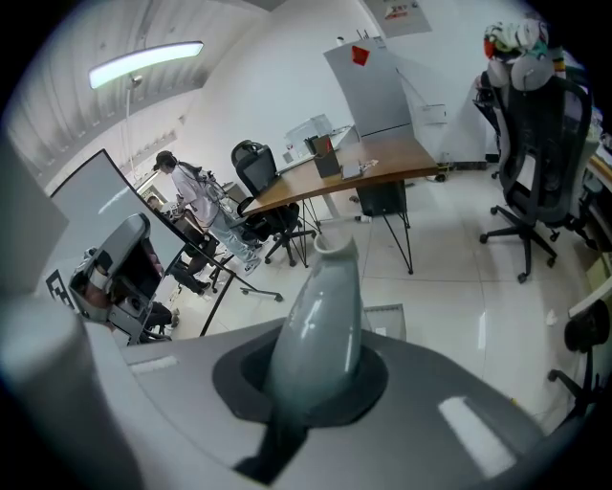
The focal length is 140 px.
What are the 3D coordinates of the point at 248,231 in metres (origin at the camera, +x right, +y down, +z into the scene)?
(-0.510, -0.117, 1.188)

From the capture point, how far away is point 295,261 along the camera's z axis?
1434mm

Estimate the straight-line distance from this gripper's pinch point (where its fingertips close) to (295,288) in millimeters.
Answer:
1165

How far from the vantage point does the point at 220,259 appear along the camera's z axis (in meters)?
2.202

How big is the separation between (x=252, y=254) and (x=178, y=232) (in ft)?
3.094

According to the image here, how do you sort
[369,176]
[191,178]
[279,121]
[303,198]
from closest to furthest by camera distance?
[369,176] < [303,198] < [191,178] < [279,121]

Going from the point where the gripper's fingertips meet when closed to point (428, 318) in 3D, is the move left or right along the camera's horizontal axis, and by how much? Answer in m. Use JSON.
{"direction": "right", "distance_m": 0.691}

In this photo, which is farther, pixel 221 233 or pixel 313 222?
pixel 313 222

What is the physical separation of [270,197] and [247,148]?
1.683 feet

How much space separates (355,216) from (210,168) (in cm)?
340.6

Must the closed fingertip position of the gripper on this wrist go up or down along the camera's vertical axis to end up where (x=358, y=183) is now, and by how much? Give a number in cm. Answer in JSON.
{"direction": "up", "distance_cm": 26.9}

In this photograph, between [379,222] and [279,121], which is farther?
[279,121]

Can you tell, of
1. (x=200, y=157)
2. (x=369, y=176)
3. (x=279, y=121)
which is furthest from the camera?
(x=200, y=157)

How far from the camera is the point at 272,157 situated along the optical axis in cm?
113.7

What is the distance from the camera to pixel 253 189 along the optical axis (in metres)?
0.952

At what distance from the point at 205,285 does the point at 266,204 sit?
2.009 meters

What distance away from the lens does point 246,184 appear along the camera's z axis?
2.984 feet

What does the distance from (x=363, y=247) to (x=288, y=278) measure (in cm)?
74.1

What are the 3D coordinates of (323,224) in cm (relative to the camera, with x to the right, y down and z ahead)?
(19.0, -23.5, 164.9)

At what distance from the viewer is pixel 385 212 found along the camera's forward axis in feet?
4.197

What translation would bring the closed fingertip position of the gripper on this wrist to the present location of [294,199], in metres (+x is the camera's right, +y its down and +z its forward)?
(-0.053, -0.258, 0.528)

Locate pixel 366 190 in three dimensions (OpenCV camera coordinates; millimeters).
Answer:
(539, -488, 1208)

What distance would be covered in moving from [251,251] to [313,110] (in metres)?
2.013

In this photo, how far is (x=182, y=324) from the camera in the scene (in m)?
1.678

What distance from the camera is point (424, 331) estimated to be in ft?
1.922

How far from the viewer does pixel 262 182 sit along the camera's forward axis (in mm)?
1026
